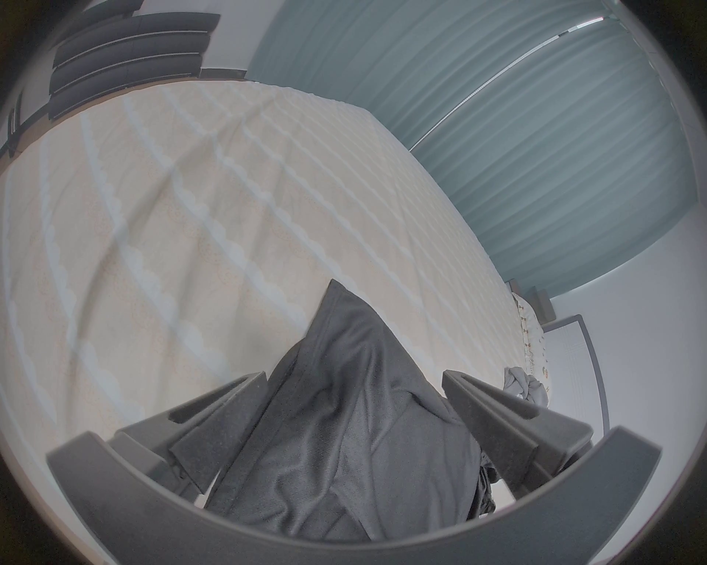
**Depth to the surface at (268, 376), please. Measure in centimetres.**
13.6cm.

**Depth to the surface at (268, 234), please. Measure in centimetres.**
18.7cm.

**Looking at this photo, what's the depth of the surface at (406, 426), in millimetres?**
182mm.

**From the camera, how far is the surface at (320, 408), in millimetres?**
141mm.

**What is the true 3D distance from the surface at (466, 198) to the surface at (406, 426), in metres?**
1.377m.

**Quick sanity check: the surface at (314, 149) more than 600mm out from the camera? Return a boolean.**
False

